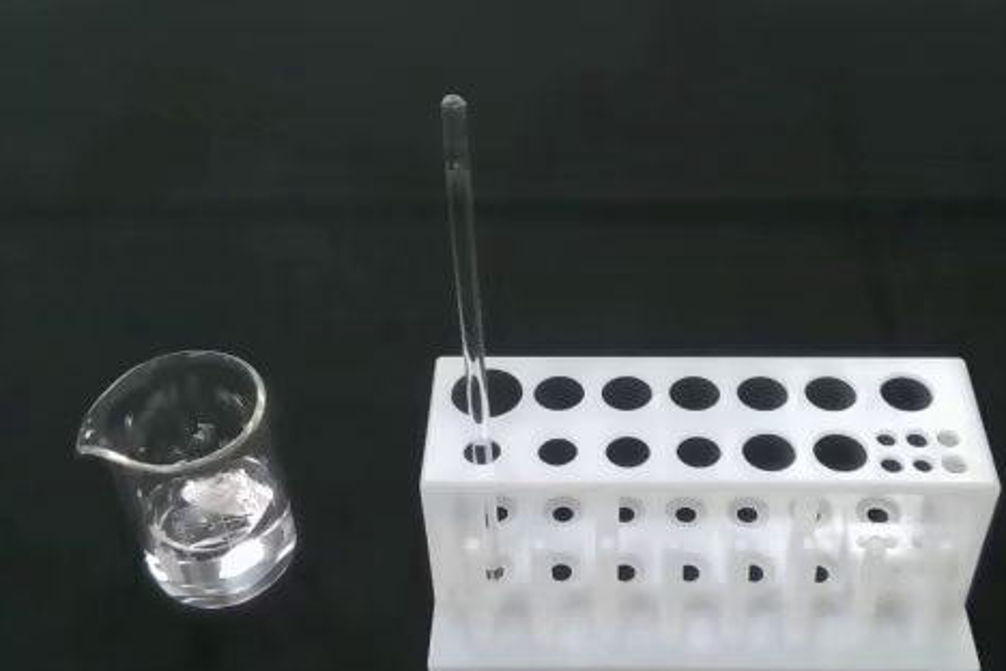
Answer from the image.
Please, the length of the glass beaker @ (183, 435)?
111 mm
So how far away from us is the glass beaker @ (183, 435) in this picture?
581 mm
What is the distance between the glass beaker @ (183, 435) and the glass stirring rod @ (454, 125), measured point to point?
233 mm
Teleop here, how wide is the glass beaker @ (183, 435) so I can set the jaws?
61 mm
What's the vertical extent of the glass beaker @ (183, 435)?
99 mm
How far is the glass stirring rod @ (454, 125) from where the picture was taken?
429 mm
